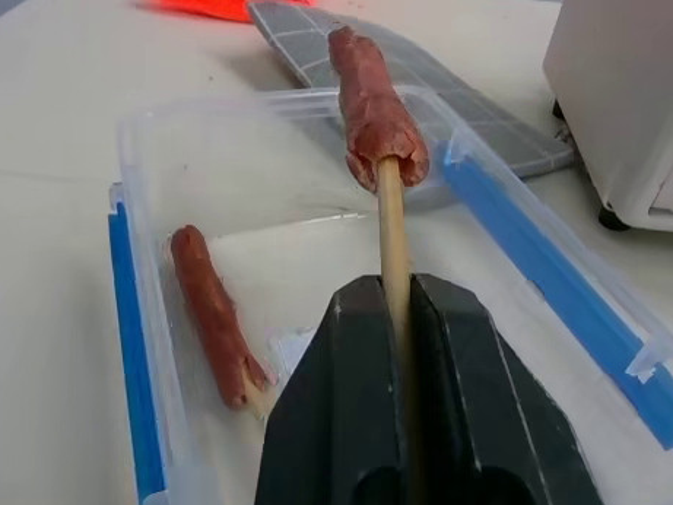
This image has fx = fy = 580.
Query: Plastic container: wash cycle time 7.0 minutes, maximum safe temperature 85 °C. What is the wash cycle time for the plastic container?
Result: 7.0 minutes
Query: How far are the reddish-brown sausage at [375, 104] and the thin pale wooden skewer at [390, 219] from each other?
Result: 4.6 centimeters
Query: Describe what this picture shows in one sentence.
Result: A black gripper holds a wooden stick with a reddish-brown sausage on its end above a clear plastic container with blue clips, in which another sausage on a stick is lying.
Query: how far away is the spot at [222, 315] from the camera in this shot
Result: 20.6 centimeters
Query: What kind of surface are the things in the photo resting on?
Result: A white tabletop
